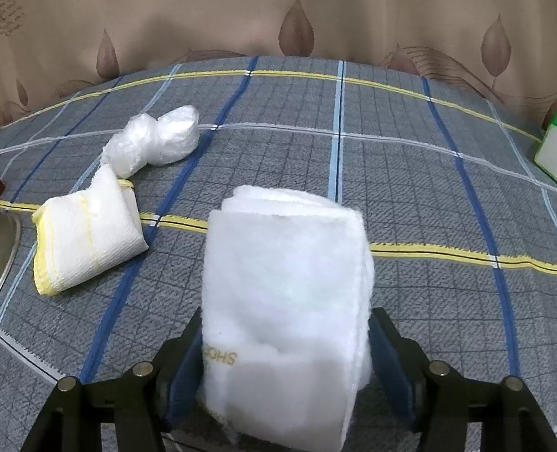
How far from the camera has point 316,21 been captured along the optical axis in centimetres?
26.6

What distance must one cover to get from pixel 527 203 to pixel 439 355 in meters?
0.172

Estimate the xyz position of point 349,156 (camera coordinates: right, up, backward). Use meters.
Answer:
(0.051, 0.051, -0.194)

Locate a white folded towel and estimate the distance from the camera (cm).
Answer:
[287, 305], 8.1 cm

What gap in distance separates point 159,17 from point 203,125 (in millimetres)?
216

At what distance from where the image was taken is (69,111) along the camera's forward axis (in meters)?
0.309

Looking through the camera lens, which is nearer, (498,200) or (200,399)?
(200,399)

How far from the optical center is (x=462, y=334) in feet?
0.348

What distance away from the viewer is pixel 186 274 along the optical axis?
13.6 cm

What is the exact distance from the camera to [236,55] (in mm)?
316

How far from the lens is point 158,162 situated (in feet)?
0.632

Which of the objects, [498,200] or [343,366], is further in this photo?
[498,200]

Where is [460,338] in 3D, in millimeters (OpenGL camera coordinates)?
(87, -53, -105)

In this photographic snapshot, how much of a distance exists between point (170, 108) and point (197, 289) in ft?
0.711

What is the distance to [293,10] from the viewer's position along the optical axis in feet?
0.857

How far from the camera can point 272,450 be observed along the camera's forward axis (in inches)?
3.22

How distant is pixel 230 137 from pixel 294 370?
186 mm

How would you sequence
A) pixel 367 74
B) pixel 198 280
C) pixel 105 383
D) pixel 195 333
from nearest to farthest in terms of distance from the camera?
pixel 105 383 < pixel 195 333 < pixel 198 280 < pixel 367 74
